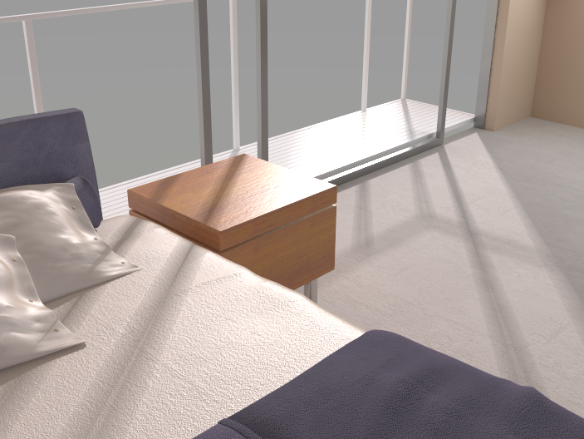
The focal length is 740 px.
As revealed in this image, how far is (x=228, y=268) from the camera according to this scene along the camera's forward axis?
2328mm

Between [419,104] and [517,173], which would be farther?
[419,104]

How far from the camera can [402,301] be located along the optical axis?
3.26 metres

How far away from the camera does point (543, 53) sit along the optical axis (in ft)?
18.7

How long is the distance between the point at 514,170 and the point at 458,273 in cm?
156

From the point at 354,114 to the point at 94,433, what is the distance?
171 inches

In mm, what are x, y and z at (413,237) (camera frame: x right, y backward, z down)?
(638, -3858, 94)

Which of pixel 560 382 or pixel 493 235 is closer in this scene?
pixel 560 382

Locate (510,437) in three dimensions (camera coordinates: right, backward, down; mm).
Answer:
(465, -1561, 464)

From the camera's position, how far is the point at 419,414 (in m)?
1.63

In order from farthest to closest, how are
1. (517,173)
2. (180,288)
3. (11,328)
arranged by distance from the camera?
1. (517,173)
2. (180,288)
3. (11,328)

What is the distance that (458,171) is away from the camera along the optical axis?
4.76 metres

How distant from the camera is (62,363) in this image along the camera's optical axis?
1.86 meters

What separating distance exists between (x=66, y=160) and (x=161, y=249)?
503 millimetres

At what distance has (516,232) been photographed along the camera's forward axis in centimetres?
392

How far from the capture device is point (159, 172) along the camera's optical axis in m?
4.48

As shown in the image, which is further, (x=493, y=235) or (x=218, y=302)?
(x=493, y=235)

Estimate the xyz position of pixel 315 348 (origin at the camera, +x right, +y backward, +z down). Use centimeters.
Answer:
(6, -192, 34)

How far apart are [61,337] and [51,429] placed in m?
0.35

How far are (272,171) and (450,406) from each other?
1.67m

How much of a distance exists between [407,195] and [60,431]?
10.0 ft

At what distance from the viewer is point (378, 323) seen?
3091 millimetres

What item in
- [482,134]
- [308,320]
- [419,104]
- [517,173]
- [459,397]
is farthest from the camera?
[419,104]
